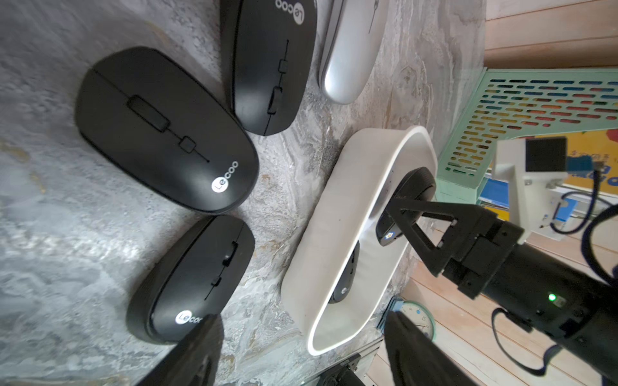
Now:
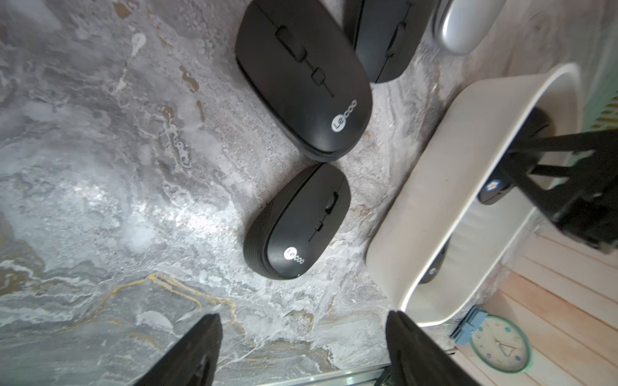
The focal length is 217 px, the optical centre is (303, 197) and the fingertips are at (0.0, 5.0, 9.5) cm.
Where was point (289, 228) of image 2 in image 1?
[179, 291]
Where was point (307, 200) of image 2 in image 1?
[199, 258]
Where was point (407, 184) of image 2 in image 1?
[313, 218]
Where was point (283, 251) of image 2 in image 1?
[174, 317]
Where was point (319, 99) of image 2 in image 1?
[192, 166]
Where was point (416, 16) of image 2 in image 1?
[291, 80]
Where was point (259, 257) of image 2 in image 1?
[145, 328]
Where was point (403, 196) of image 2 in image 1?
[308, 231]
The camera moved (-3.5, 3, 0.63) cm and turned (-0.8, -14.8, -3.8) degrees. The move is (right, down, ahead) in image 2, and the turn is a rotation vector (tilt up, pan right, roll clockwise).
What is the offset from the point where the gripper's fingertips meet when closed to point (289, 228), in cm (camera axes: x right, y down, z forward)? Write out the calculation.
Same point in image 1: (179, 291)
Lens distortion: small
Corrected for the turn = (179, 291) rotated by (0.8, 14.8, 3.8) degrees = (241, 272)
Parallax in x = 241 - 289 = -48 px
Pixels from centre = 241 - 303 = -62 px
Depth = (focal length * move right - pixels from centre * move ahead) / parallax = (217 * (-3.5) - (-62) * 0.63) / (-48) = (-759.5 - (-39.06)) / (-48) = -720.44 / (-48) = 15.0 cm
Right of the camera ≈ -0.9 cm
Down from the camera ≈ 2.0 cm
From the fingertips = (right, down, depth) - fingertips = (-0.9, 2.0, 15.0) - (0.0, 5.0, 9.5) = (-0.9, -3.0, 5.5) cm
Between the fingers? no
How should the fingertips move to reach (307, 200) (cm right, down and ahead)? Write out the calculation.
Same point in image 1: (199, 258)
Lens distortion: small
Corrected for the turn = (199, 258) rotated by (0.8, 14.8, 3.8) degrees = (259, 245)
Parallax in x = 259 - 307 = -48 px
Pixels from centre = 259 - 303 = -44 px
Depth = (focal length * move right - pixels from centre * move ahead) / parallax = (217 * (-3.5) - (-44) * 0.63) / (-48) = (-759.5 - (-27.72)) / (-48) = -731.78 / (-48) = 15.2 cm
Right of the camera = (x - centre x) * depth / focal length = (307 - 303) * 15.2 / 217 = 0.3 cm
Down from the camera = (y - centre y) * depth / focal length = (200 - 197) * 15.2 / 217 = 0.2 cm
From the fingertips = (right, down, depth) - fingertips = (0.3, 0.2, 15.2) - (0.0, 5.0, 9.5) = (0.3, -4.8, 5.7) cm
Between the fingers? no
